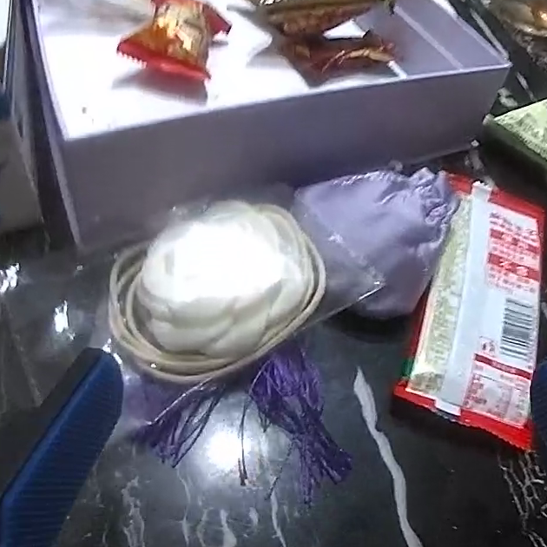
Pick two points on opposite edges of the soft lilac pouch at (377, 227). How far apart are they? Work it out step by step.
Real size ~ 6.0 cm
Edge pixels: (367, 172), (395, 317)
Size in the image = sqrt((395 - 367)**2 + (317 - 172)**2) = 148 px
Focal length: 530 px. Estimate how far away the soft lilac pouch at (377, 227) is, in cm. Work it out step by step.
Distance = focal length * real size / size in the image = 530 * 6.0 / 148 = 21.5 cm
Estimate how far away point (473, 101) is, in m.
0.268
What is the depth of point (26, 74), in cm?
22.0
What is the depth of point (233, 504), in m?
0.151
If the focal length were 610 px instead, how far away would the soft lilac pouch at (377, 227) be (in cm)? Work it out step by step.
Distance = focal length * real size / size in the image = 610 * 6.0 / 148 = 24.7 cm
